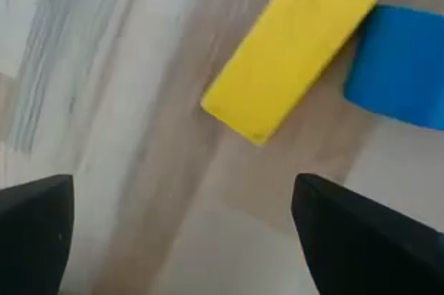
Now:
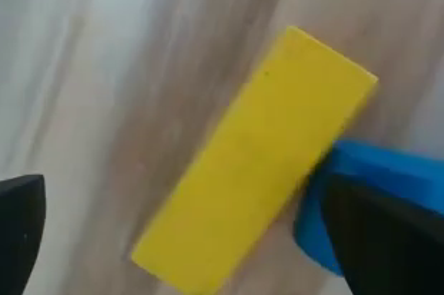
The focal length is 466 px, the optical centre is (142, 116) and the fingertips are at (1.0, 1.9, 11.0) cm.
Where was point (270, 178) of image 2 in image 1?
[321, 29]
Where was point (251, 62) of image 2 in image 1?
out of view
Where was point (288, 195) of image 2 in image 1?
[333, 52]
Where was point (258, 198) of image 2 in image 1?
[307, 54]
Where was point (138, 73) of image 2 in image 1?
out of view
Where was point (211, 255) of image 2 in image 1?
[268, 96]
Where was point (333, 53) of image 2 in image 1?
out of view
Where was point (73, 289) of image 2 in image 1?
[150, 141]
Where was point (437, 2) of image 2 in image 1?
out of view
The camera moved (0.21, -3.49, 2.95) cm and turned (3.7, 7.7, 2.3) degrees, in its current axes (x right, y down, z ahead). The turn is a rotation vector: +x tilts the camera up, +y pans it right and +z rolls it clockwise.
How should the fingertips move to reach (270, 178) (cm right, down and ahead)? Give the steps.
Same point in image 1: (321, 29)
Lens distortion: small
Without the rotation = (321, 29) rotated by (-3.7, -7.7, -2.3) degrees = (248, 57)
Disparity in y = 57 - 178 = -121 px
Pixels from centre = 57 - 116 = -59 px
Depth = (focal length · move down - pixels from centre · move ahead) / disparity = (466 · (-3.49) - (-59) · 2.95) / (-121) = (-1626.34 - (-174.05)) / (-121) = -1452.29 / (-121) = 12.0 cm
Right of the camera = (x - centre x) · depth / focal length = (270 - 142) · 12.0 / 466 = 3.3 cm
Down from the camera = (y - centre y) · depth / focal length = (178 - 116) · 12.0 / 466 = 1.6 cm
Offset = (right, down, depth) - fingertips = (3.3, 1.6, 12.0) - (1.0, 1.9, 11.0) = (2.3, -0.3, 1.0) cm
If I closed now, would that point be between the fingertips? maybe
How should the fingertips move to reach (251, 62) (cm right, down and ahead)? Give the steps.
Same point in image 1: out of view, so can't triangulate
Estimated depth ≈ 13.0 cm
Right of the camera = (x - centre x) · depth / focal length = (251 - 142) · 13.0 / 466 = 3.0 cm
Down from the camera = (y - centre y) · depth / focal length = (62 - 116) · 13.0 / 466 = -1.5 cm
Offset = (right, down, depth) - fingertips = (3.0, -1.5, 13.0) - (1.0, 1.9, 11.0) = (2.0, -3.4, 2.0) cm
If I closed now, would that point be between the fingertips? no
